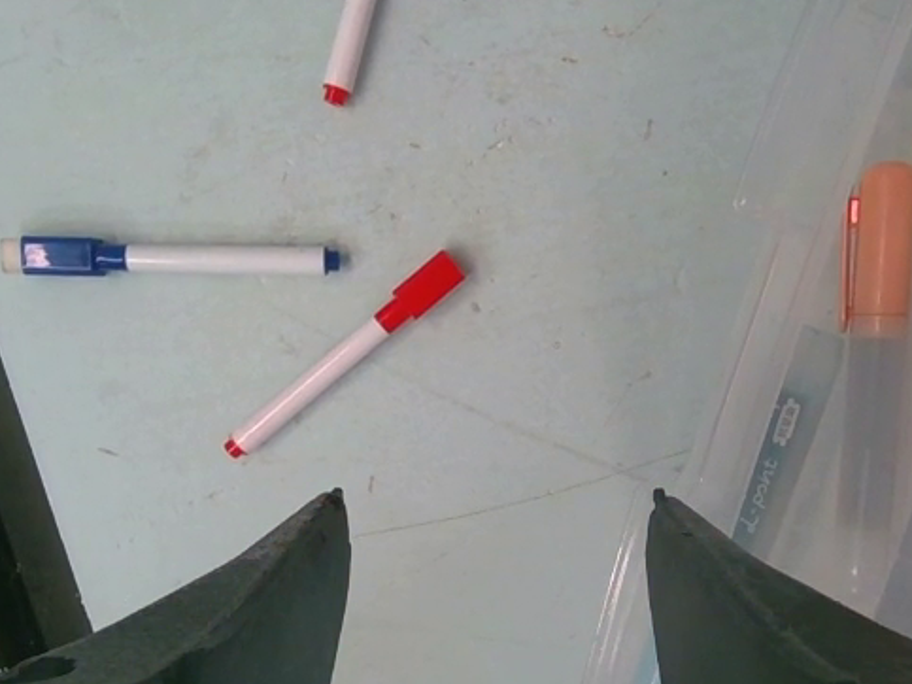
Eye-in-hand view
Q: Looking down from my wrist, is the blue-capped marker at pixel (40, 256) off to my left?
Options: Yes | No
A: Yes
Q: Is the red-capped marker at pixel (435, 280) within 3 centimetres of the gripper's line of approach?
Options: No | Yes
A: No
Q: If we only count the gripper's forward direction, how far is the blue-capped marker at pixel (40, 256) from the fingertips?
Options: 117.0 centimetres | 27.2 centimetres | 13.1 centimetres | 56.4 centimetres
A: 13.1 centimetres
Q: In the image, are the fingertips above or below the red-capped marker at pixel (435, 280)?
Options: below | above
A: below
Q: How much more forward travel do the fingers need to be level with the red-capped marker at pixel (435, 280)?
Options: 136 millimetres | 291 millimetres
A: 136 millimetres
